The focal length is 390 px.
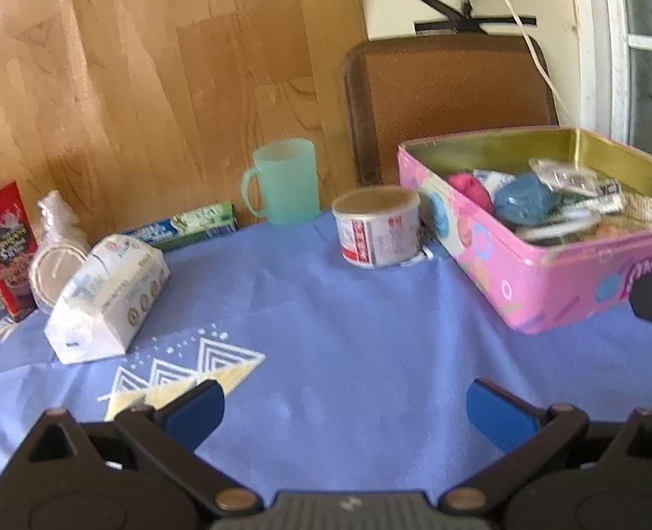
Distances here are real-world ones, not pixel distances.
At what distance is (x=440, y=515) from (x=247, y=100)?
562mm

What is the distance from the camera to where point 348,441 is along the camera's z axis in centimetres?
20.7

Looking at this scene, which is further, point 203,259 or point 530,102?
point 530,102

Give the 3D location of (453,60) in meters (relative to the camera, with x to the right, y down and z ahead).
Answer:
(0.185, -0.311, 0.502)

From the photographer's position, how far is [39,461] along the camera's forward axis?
0.063m

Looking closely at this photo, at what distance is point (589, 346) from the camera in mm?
223

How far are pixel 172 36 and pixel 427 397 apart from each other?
54.6 centimetres

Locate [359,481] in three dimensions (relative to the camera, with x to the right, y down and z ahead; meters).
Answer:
(0.017, 0.115, 0.183)

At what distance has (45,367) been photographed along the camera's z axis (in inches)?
12.49

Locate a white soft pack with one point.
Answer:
(107, 294)

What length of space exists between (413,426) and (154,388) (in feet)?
0.649

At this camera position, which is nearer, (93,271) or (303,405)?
(303,405)

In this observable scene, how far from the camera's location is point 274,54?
0.492m

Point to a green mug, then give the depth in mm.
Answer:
[285,181], 479 mm

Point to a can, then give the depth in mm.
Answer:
(376, 233), 348 mm

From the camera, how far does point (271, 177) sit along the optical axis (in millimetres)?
474

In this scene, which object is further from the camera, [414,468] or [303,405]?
[303,405]

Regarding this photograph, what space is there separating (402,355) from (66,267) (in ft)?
1.385

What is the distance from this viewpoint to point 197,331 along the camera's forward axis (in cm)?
32.8

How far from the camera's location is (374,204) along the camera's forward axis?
1.189 ft
